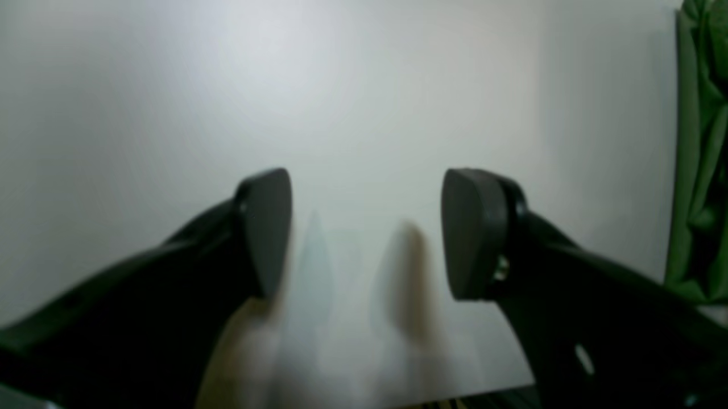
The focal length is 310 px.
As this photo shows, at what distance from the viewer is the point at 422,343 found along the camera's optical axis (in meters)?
0.163

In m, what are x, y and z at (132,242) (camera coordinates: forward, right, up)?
(0.123, -0.095, -0.014)

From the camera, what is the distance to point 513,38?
0.169m

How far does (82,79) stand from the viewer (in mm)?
118

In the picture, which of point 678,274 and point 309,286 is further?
point 678,274

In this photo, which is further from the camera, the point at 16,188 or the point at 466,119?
the point at 466,119

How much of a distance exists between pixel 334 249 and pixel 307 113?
0.065 meters

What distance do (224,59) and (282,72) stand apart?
24mm

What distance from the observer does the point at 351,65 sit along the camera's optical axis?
14.6 centimetres

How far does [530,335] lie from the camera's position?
79 millimetres

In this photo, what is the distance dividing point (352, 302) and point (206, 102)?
11.2 centimetres

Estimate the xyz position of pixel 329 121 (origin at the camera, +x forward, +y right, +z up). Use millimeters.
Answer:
(145, -19, 40)

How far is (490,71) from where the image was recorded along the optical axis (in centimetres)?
16.6

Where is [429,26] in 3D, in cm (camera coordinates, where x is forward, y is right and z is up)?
(15.6, 3.0, 9.2)

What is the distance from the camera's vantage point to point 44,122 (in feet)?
0.375

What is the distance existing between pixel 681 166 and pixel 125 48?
12.93 inches

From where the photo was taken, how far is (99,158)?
119mm

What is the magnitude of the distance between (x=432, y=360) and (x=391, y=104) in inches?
5.35

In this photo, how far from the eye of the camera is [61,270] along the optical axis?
4.60 inches

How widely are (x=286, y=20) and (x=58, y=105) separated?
0.313ft
